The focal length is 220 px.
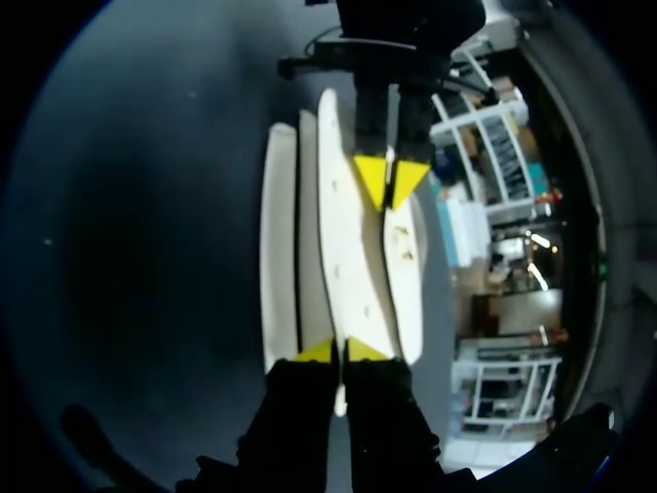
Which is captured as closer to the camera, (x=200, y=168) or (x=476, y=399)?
(x=200, y=168)

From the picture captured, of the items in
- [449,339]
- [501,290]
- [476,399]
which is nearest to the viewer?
[449,339]

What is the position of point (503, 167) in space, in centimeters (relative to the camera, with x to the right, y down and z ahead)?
(193.2, -103.7, 188.2)

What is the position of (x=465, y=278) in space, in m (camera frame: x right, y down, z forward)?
(2.426, 0.438, 3.695)

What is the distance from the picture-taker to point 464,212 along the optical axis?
4.860ft

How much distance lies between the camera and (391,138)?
0.328 metres

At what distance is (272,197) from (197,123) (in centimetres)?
8.0

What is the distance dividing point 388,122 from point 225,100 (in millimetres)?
302

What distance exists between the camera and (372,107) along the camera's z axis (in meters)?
0.115

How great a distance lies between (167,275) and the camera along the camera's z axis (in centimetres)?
9.0

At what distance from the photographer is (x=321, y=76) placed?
8.38 inches

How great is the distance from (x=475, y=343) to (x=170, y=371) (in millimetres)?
3817

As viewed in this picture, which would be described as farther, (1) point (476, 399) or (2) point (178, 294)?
(1) point (476, 399)

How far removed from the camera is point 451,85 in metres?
0.097

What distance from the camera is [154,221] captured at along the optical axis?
0.086 meters

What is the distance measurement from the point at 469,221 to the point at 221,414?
1787mm

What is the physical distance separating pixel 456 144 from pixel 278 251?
134.43 inches

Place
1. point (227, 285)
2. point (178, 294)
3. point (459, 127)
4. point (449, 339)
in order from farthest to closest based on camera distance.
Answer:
point (459, 127), point (449, 339), point (227, 285), point (178, 294)

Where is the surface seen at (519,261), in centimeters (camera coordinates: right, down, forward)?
(343.0, 10.1, 311.0)

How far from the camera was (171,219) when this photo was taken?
0.309ft

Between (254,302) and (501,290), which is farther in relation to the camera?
(501,290)

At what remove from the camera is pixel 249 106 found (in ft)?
0.448

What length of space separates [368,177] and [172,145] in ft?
0.427
